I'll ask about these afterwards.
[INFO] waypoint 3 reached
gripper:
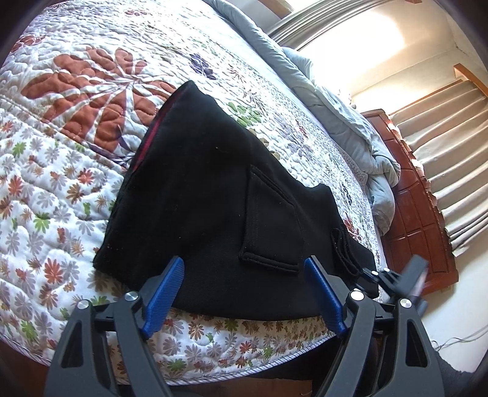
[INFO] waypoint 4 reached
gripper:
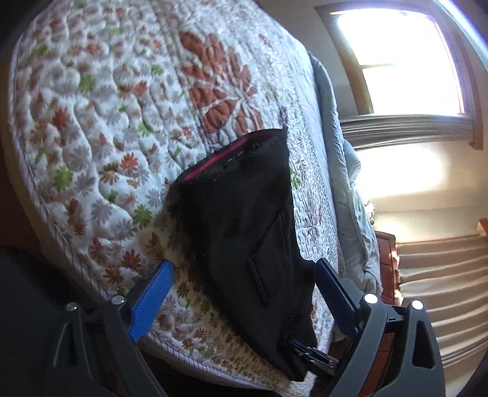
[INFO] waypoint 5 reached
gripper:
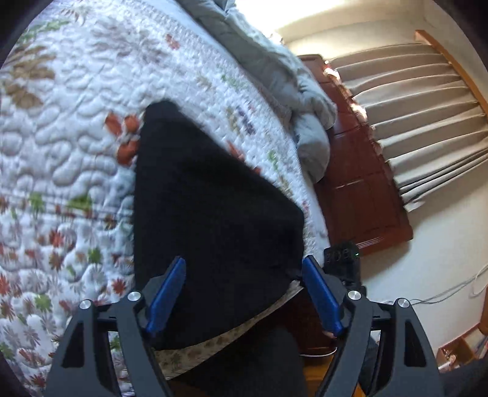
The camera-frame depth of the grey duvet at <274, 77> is 662 millimetres.
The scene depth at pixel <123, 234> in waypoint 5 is 118 millimetres.
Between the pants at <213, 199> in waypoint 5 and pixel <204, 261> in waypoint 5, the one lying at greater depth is the pants at <213, 199> in waypoint 5.
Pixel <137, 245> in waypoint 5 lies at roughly 114 millimetres from the camera.
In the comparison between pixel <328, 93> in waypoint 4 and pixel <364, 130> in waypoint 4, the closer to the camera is pixel <328, 93> in waypoint 4.
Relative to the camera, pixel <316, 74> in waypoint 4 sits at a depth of 1067 millimetres.
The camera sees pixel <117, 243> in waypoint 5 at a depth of 111 millimetres.
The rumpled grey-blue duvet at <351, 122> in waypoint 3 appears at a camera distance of 831 millimetres.
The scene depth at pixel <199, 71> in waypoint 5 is 305 millimetres.
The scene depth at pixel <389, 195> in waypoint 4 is 1871 millimetres.
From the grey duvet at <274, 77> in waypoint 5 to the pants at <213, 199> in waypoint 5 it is 757 millimetres.
